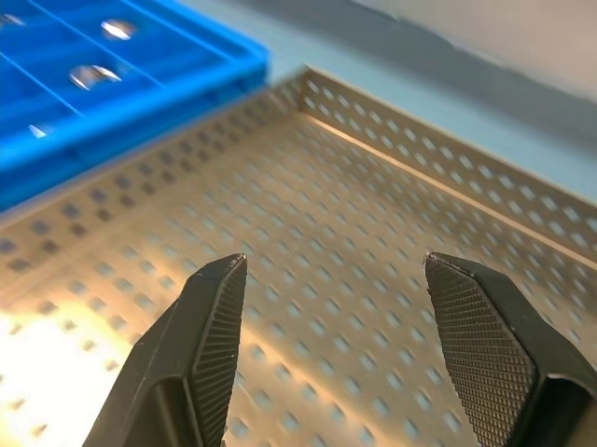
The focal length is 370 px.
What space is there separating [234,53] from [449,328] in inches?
11.22

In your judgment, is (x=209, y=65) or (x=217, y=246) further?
(x=209, y=65)

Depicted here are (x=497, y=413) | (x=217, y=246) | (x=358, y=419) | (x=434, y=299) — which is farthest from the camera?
(x=217, y=246)

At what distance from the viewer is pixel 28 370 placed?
167 mm

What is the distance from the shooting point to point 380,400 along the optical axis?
0.183 meters

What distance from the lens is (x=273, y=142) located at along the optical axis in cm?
30.8

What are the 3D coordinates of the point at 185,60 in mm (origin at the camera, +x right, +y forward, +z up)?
(-94, 318, 143)

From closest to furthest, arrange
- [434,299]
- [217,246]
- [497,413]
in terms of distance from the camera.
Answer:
[497,413] → [434,299] → [217,246]

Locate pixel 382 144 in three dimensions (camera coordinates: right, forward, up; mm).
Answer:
(78, 322, 70)

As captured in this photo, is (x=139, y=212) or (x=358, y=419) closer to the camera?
(x=358, y=419)

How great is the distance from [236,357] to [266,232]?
0.530 ft

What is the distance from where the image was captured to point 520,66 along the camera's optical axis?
0.496m

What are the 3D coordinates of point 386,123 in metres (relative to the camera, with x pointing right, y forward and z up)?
(0.079, 0.311, 0.086)

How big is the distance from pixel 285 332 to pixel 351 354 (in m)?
0.037

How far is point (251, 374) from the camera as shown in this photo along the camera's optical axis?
181 mm

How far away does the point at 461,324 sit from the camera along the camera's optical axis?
0.270ft

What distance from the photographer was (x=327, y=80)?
0.317 m

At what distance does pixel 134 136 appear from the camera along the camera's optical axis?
23.0 centimetres

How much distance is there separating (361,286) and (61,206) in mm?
175

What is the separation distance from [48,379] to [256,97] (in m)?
0.222

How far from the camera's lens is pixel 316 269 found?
23.1 centimetres

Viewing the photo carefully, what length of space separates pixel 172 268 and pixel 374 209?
0.150 meters

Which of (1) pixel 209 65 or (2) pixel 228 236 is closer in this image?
(2) pixel 228 236
